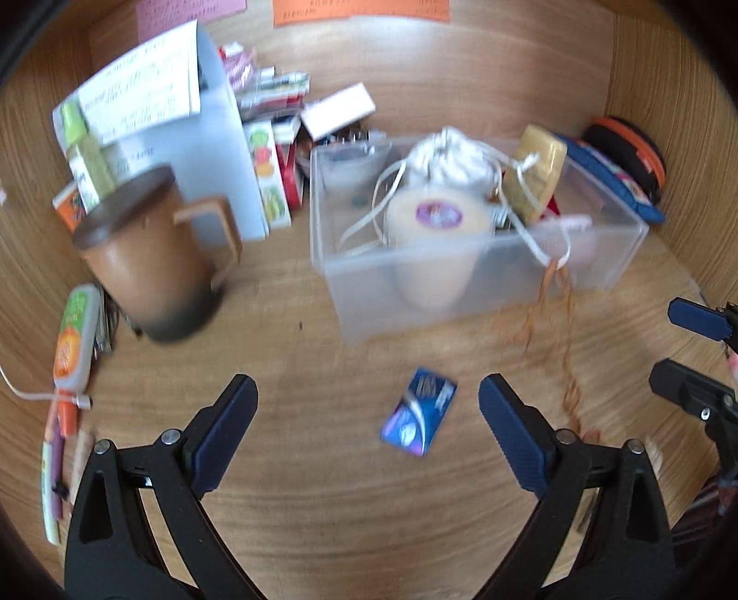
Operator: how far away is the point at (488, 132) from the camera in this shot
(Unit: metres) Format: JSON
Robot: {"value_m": 0.328}
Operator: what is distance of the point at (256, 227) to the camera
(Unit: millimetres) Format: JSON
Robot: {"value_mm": 258}
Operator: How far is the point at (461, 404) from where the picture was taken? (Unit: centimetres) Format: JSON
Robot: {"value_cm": 15.7}
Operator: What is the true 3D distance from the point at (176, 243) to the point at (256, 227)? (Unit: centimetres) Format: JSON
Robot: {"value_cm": 11.7}
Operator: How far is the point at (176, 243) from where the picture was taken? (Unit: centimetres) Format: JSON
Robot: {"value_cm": 14.8}
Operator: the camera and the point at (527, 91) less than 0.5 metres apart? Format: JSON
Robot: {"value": true}
